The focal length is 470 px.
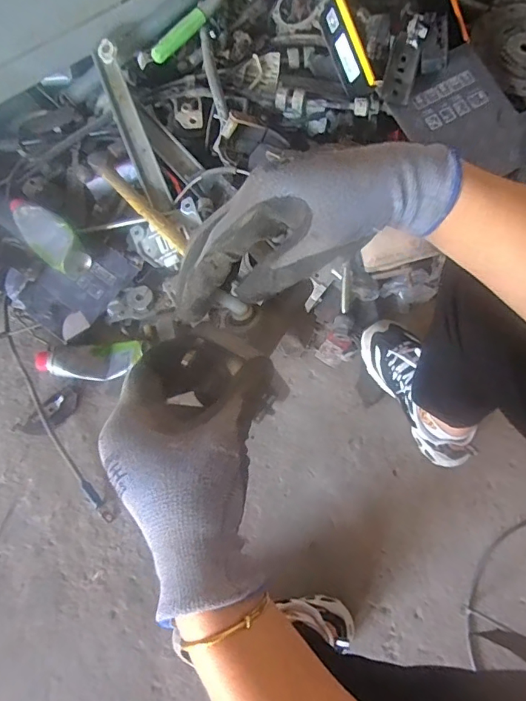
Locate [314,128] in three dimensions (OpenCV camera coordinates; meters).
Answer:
(0.098, -0.423, 0.897)

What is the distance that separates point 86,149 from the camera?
93.5cm

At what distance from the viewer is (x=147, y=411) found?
26.2 centimetres

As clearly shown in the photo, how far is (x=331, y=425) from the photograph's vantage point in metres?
0.820

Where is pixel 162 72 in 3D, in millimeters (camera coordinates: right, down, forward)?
(-196, -543, 918)

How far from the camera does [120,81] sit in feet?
2.852

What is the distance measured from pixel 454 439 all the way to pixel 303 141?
604 mm

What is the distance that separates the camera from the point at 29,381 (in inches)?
33.14

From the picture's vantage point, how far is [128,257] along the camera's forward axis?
86.2 centimetres

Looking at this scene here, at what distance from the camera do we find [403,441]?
81.2cm

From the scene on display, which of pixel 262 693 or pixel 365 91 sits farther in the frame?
pixel 365 91

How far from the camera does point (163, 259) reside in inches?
33.54

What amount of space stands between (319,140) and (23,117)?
611 millimetres

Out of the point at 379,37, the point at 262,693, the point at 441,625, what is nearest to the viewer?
the point at 262,693

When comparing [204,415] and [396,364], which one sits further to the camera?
[396,364]

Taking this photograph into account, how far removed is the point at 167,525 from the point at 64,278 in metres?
0.728

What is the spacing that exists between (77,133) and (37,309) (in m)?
0.372

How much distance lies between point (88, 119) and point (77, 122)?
2.5 cm

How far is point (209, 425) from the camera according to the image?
255 mm

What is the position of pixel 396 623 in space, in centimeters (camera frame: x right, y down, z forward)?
(20.5, 42.2, 72.7)

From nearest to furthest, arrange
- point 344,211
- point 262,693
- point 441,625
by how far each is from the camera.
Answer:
point 262,693, point 344,211, point 441,625

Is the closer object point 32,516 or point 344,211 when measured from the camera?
point 344,211

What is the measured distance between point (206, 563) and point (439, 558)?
65.0cm
